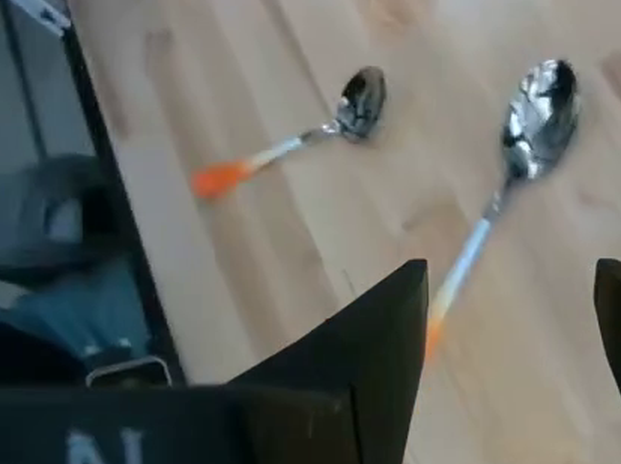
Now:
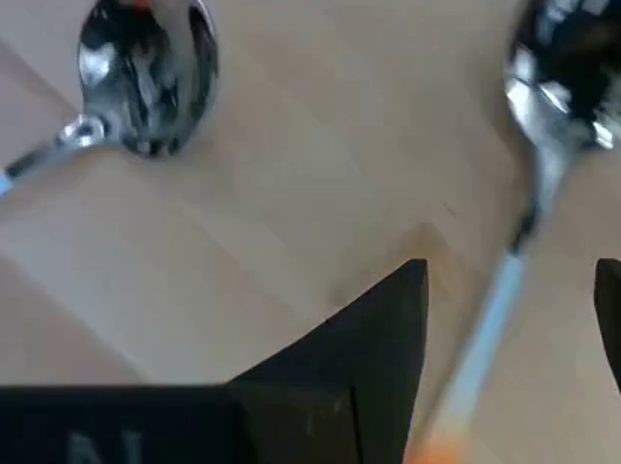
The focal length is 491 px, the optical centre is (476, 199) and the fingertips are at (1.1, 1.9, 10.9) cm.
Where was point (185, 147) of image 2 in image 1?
[366, 138]
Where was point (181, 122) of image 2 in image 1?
[367, 125]
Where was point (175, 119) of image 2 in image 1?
[366, 124]
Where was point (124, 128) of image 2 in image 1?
[347, 126]
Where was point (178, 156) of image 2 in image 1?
[363, 142]
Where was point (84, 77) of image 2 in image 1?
[340, 104]
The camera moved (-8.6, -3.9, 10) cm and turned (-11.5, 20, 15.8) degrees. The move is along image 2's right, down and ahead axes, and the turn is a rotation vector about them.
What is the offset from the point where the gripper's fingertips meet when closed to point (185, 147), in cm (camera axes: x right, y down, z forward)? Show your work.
Same point in image 1: (366, 138)
Lens distortion: small
Without the rotation = (366, 138) rotated by (11.5, -20, -15.8) degrees = (121, 82)
Disparity in y = 82 - 147 = -65 px
Pixels from centre = 82 - 199 = -117 px
Depth = (focal length * move down - pixels from centre * move ahead) / disparity = (491 * (-3.9) - (-117) * 10) / (-65) = (-1914.9 - (-1170)) / (-65) = -744.9 / (-65) = 11.5 cm
Right of the camera = (x - centre x) * depth / focal length = (185 - 476) * 11.5 / 491 = -6.8 cm
Down from the camera = (y - centre y) * depth / focal length = (147 - 199) * 11.5 / 491 = -1.2 cm
From the fingertips = (right, down, depth) - fingertips = (-6.8, -1.2, 11.5) - (1.1, 1.9, 10.9) = (-7.9, -3.1, 0.6) cm
Is that point where the fingertips would close? no
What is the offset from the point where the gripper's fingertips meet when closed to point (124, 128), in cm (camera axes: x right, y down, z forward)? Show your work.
Same point in image 1: (347, 126)
Lens distortion: small
Without the rotation = (347, 126) rotated by (11.5, -20, -15.8) degrees = (89, 72)
Disparity in y = 72 - 128 = -56 px
Pixels from centre = 72 - 199 = -127 px
Depth = (focal length * move down - pixels from centre * move ahead) / disparity = (491 * (-3.9) - (-127) * 10) / (-56) = (-1914.9 - (-1270)) / (-56) = -644.9 / (-56) = 11.5 cm
Right of the camera = (x - centre x) * depth / focal length = (124 - 476) * 11.5 / 491 = -8.2 cm
Down from the camera = (y - centre y) * depth / focal length = (128 - 199) * 11.5 / 491 = -1.7 cm
From the fingertips = (right, down, depth) - fingertips = (-8.2, -1.7, 11.5) - (1.1, 1.9, 10.9) = (-9.3, -3.6, 0.6) cm
Is that point where the fingertips would close? no
